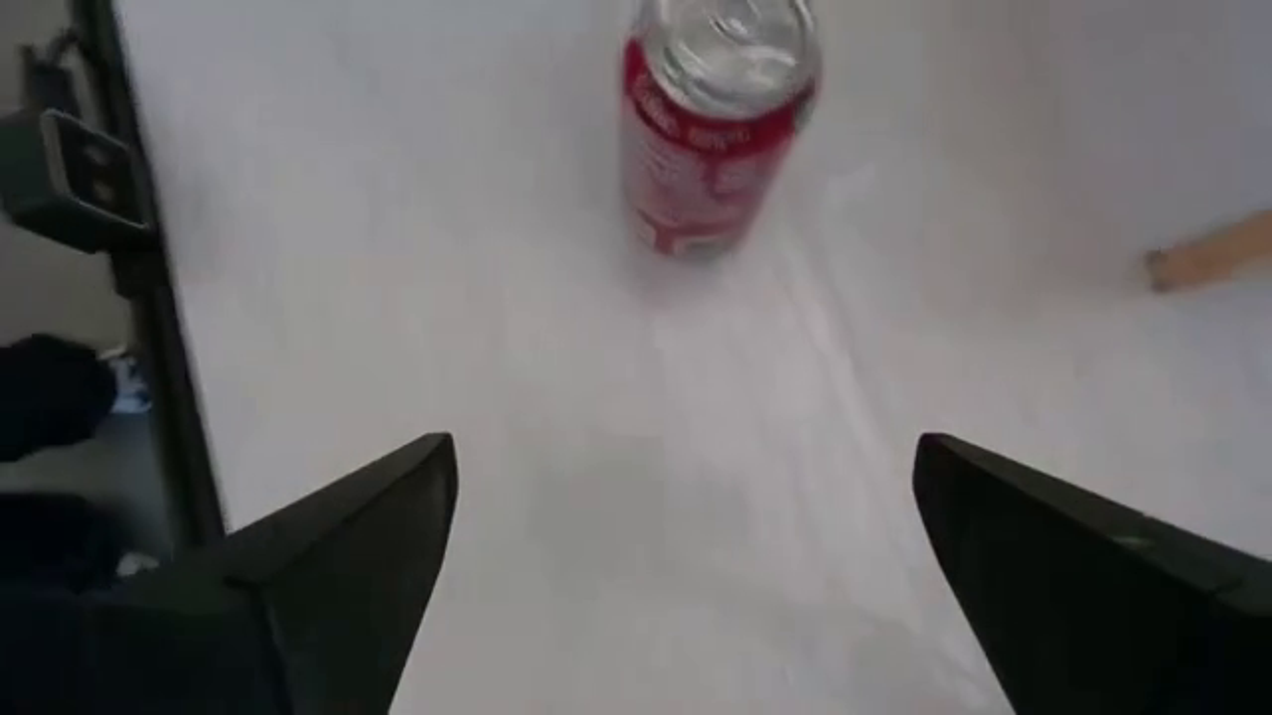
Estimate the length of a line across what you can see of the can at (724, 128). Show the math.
Actual span ≈ 5.9 cm
Opposite edges: (623, 128), (799, 128)
Span in the image = 799 - 623 = 176 px
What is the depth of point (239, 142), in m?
0.31
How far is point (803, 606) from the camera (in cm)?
28.1
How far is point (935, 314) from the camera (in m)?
0.30
